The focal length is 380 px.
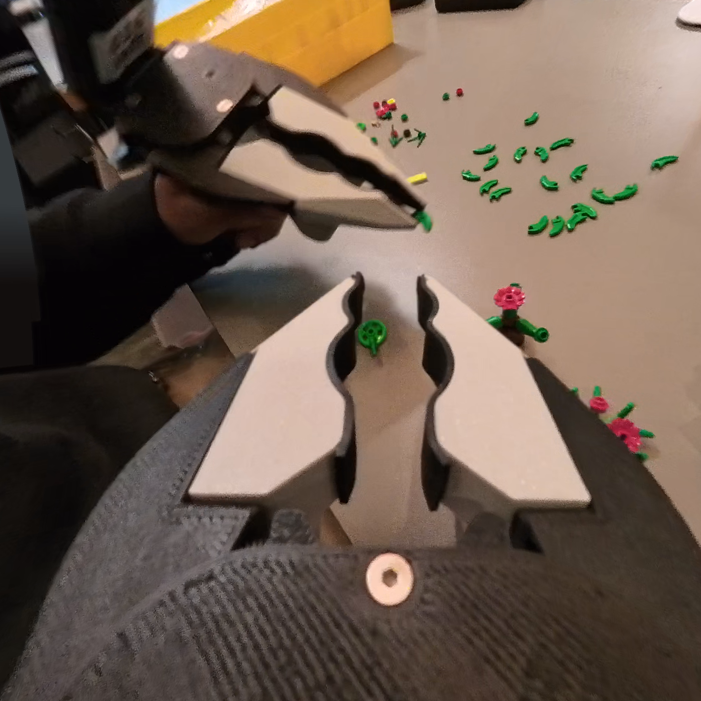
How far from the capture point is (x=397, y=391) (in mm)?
223

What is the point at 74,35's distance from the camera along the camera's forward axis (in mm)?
160

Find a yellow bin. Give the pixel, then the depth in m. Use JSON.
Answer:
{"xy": [305, 14], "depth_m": 0.424}

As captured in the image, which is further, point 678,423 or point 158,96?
point 158,96

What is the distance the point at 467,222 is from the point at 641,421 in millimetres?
174

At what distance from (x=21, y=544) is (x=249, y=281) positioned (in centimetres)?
20.2

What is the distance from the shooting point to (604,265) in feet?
0.71

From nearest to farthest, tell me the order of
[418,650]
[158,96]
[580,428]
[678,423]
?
1. [418,650]
2. [580,428]
3. [678,423]
4. [158,96]

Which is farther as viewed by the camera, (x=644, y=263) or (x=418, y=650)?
(x=644, y=263)

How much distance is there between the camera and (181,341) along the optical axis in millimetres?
370

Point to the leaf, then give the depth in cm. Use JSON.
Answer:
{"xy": [425, 222], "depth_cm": 20.0}

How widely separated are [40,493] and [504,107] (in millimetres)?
437

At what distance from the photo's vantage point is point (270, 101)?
7.91 inches

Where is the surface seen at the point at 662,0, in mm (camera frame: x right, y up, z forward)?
(343, 386, 349)

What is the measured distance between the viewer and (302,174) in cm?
19.1

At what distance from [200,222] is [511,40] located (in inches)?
17.00

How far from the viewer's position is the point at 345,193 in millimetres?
190

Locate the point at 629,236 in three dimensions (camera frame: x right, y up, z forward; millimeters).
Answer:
(177, 73, 219)

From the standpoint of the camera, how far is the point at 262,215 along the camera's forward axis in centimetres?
23.4
